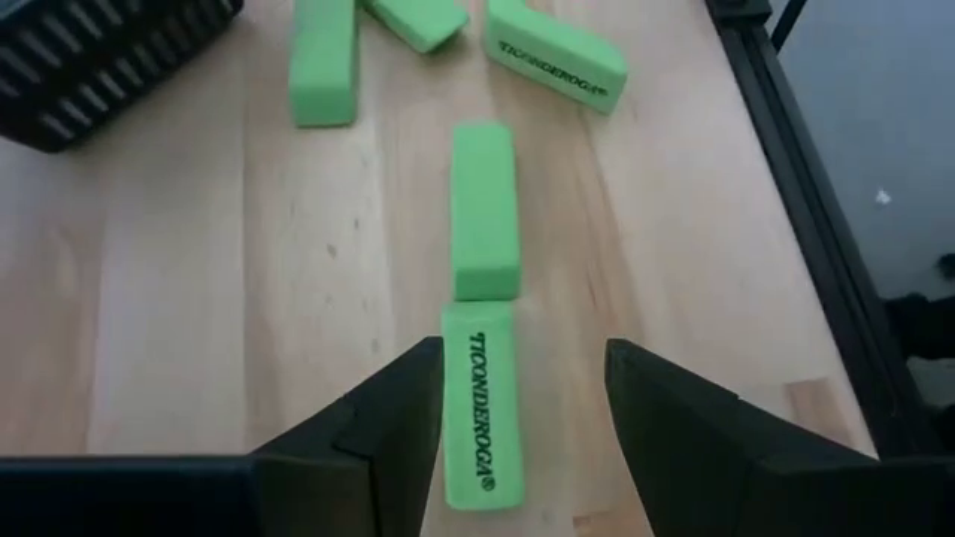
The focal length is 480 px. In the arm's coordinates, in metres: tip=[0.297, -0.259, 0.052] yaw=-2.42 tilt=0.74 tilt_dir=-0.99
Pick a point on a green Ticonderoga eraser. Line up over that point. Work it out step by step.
Green Ticonderoga eraser: at (485, 236)
Spot straight below the gripper: (503, 380)
Error right in the picture ≈ -0.006 m
Error up in the picture ≈ 0.044 m
Picture right, in the arm's axes = (cos(yaw), sin(yaw)) = (cos(-2.42), sin(-2.42)) = (-0.751, -0.661)
Picture up, in the arm's axes = (-sin(yaw), cos(yaw)) = (0.661, -0.751)
Move = error right * picture right + error up * picture up = -0.006 * (-0.751, -0.661) + 0.044 * (0.661, -0.751) = (0.034, -0.029) m
Target = tip + move = (0.297, -0.259) + (0.034, -0.029) = (0.331, -0.288) m
Distance to move = sqrt(0.034^2 + (-0.029)^2) = 0.045 m
Lined up before moving (within 0.02 m)? 0.045 >= 0.02, so no
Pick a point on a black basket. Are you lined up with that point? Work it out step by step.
Black basket: at (91, 51)
Spot straight below the gripper: (503, 380)
Error right in the picture ≈ -0.123 m
Error up in the picture ≈ 0.089 m
Picture right, in the arm's axes = (cos(yaw), sin(yaw)) = (cos(-2.42), sin(-2.42)) = (-0.751, -0.661)
Picture up, in the arm's axes = (-sin(yaw), cos(yaw)) = (0.661, -0.751)
Move = error right * picture right + error up * picture up = -0.123 * (-0.751, -0.661) + 0.089 * (0.661, -0.751) = (0.151, 0.014) m
Target = tip + move = (0.297, -0.259) + (0.151, 0.014) = (0.448, -0.245) m
Distance to move = sqrt(0.151^2 + 0.014^2) = 0.152 m
Lined up (within 0.02 m)? 0.152 >= 0.02, so no
